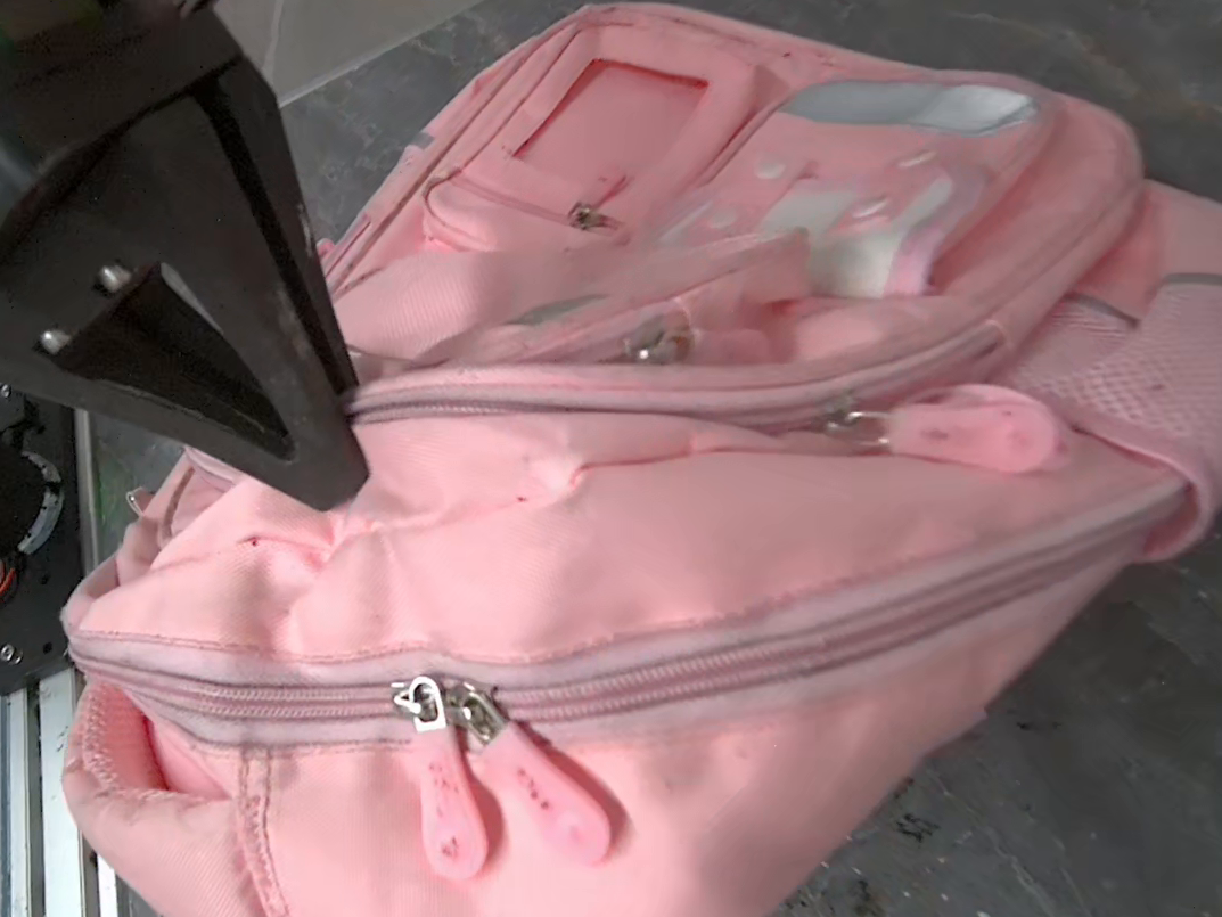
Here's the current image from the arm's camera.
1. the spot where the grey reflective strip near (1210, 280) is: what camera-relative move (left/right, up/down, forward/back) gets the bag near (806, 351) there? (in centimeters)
Right 12.8 cm; up 2.6 cm; forward 3.2 cm.
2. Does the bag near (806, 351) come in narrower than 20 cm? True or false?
False.
